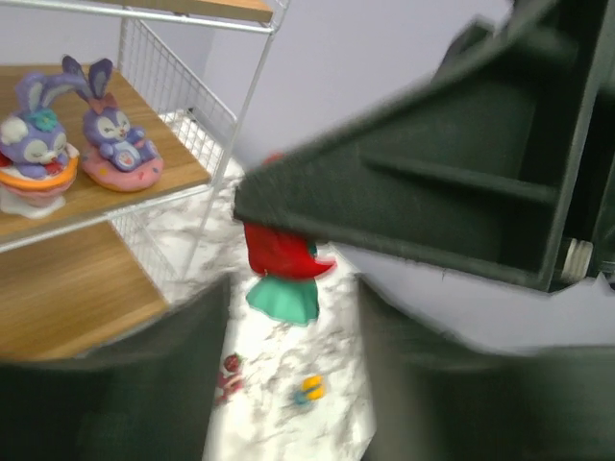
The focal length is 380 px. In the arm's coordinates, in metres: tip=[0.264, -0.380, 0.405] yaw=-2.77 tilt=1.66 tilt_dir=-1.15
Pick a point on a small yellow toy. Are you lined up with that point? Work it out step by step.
Small yellow toy: pixel (312, 389)
Spot straight below the gripper: (293, 282)
Gap right in the image ≈ 0.168 m
Gap up in the image ≈ 0.120 m, ignoring height (the point only appears below the landing spot because of the viewpoint)
Image right, in the arm's axes = (cos(yaw), sin(yaw)) = (cos(-2.77), sin(-2.77)) = (-0.932, -0.363)
Image up, in the arm's axes = (-sin(yaw), cos(yaw)) = (0.363, -0.932)
Move = gap right * image right + gap up * image up = 0.168 * (-0.932, -0.363) + 0.120 * (0.363, -0.932) = (-0.113, -0.173) m
Target = tip + move = (0.264, -0.380) + (-0.113, -0.173) = (0.151, -0.553) m
Length of the move = sqrt((-0.113)^2 + (-0.173)^2) = 0.207 m
Lined up (within 0.02 m)? 0.207 >= 0.02, so no
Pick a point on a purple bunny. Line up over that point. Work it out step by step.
Purple bunny: pixel (33, 136)
Spot straight below the gripper: (293, 282)
Gap right in the image ≈ -0.145 m
Gap up in the image ≈ 0.103 m
Image right, in the arm's axes = (cos(yaw), sin(yaw)) = (cos(-2.77), sin(-2.77)) = (-0.932, -0.363)
Image up, in the arm's axes = (-sin(yaw), cos(yaw)) = (0.363, -0.932)
Move = gap right * image right + gap up * image up = -0.145 * (-0.932, -0.363) + 0.103 * (0.363, -0.932) = (0.173, -0.043) m
Target = tip + move = (0.264, -0.380) + (0.173, -0.043) = (0.437, -0.423) m
Length of the move = sqrt(0.173^2 + (-0.043)^2) = 0.178 m
Lined up already (within 0.02 m)? 0.178 >= 0.02, so no
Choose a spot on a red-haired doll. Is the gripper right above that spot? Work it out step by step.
Red-haired doll: pixel (281, 256)
Spot straight below the gripper: (293, 282)
Gap right in the image ≈ -0.019 m
Gap up in the image ≈ -0.023 m, ignoring height (the point only appears above the landing spot because of the viewpoint)
Image right, in the arm's axes = (cos(yaw), sin(yaw)) = (cos(-2.77), sin(-2.77)) = (-0.932, -0.363)
Image up, in the arm's axes = (-sin(yaw), cos(yaw)) = (0.363, -0.932)
Move = gap right * image right + gap up * image up = -0.019 * (-0.932, -0.363) + (-0.023) * (0.363, -0.932) = (0.009, 0.028) m
Target = tip + move = (0.264, -0.380) + (0.009, 0.028) = (0.273, -0.352) m
Length of the move = sqrt(0.009^2 + 0.028^2) = 0.029 m
Lined up (within 0.02 m)? 0.029 >= 0.02, so no
